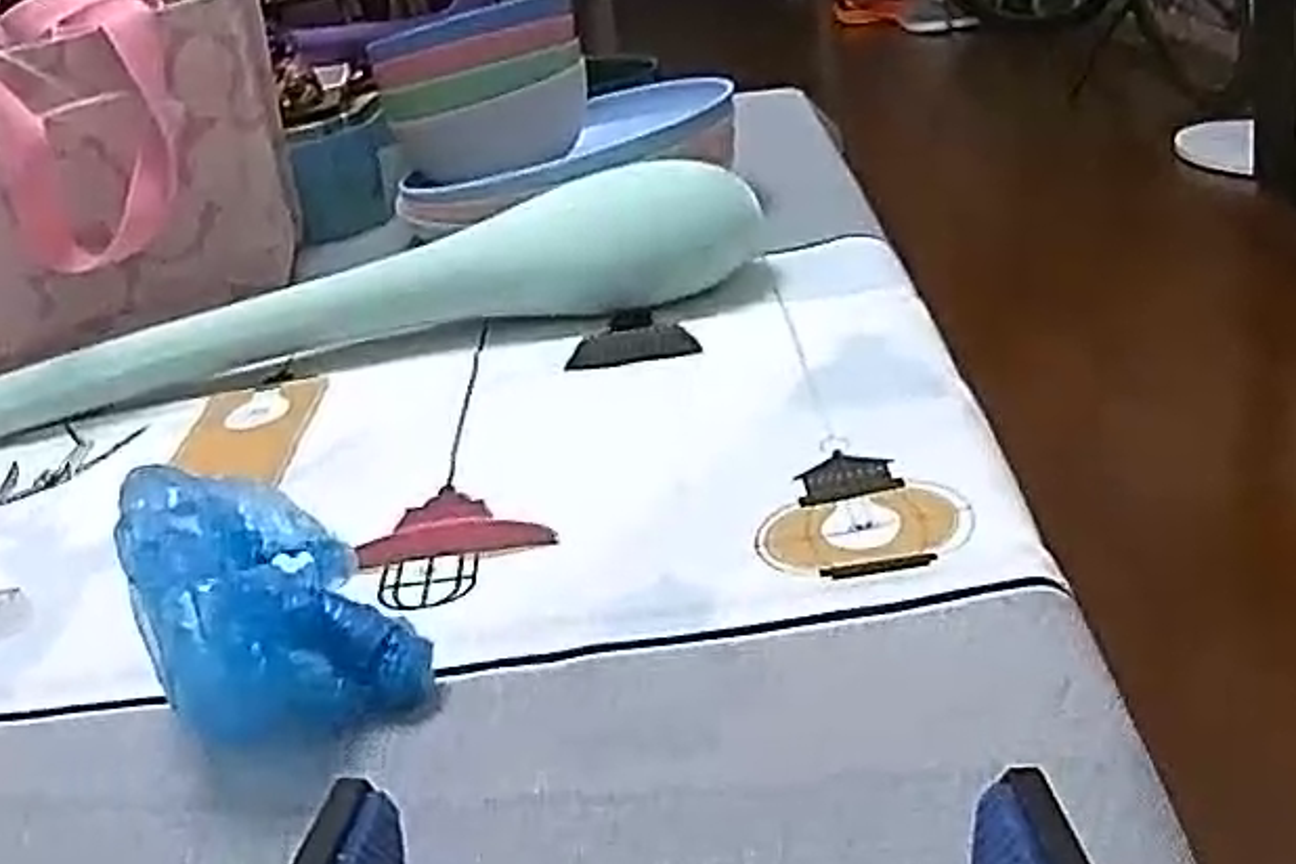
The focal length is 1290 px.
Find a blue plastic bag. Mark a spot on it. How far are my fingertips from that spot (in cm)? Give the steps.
Where the fingertips would meet: pixel (692, 852), depth ~ 12.9 cm
Blue plastic bag: pixel (235, 571), depth ~ 30.6 cm
Ahead = object depth - fingertip depth = 30.6 - 12.9 = 17.7 cm
Right of the fingertips ~ -11.1 cm
Down from the fingertips ~ -1.8 cm
Distance = sqrt(ahead**2 + right**2 + down**2) = sqrt(17.7**2 + (-11.1)**2 + (-1.8)**2) = 21.0 cm
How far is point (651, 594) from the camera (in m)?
0.371
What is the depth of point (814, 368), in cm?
49.7
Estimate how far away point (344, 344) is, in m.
0.573
